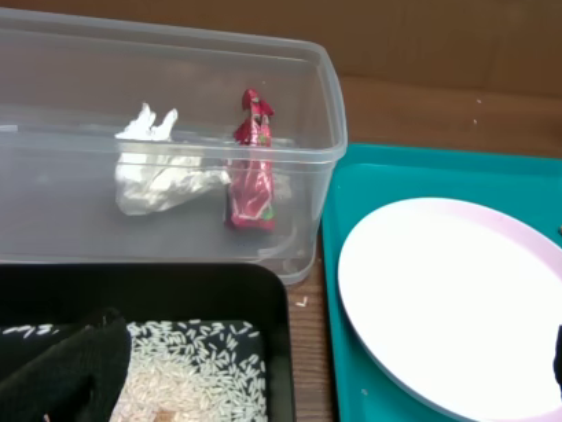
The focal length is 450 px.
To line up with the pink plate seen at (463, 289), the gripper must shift right.
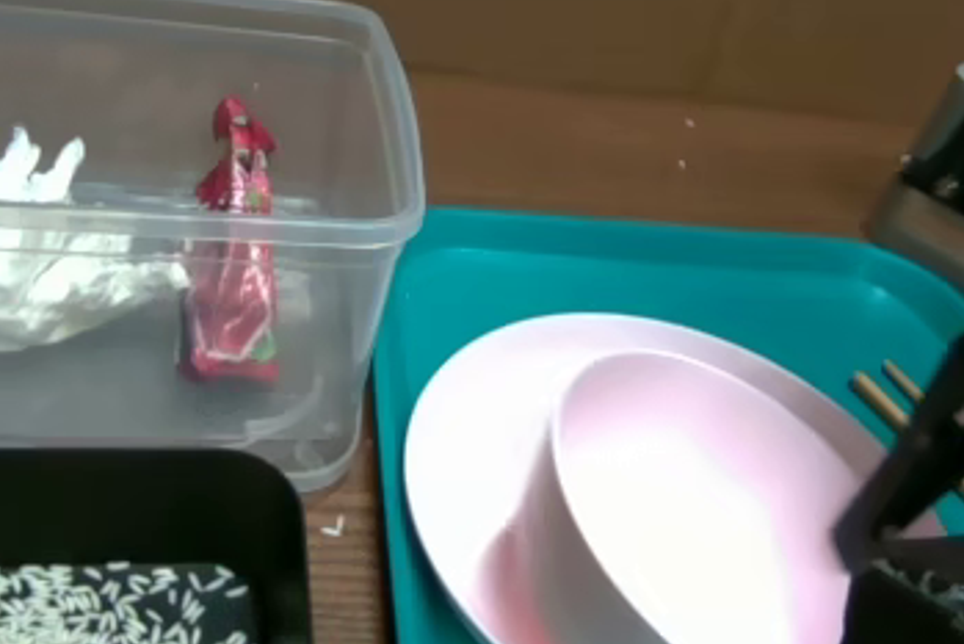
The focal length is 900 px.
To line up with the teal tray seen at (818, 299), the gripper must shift right.
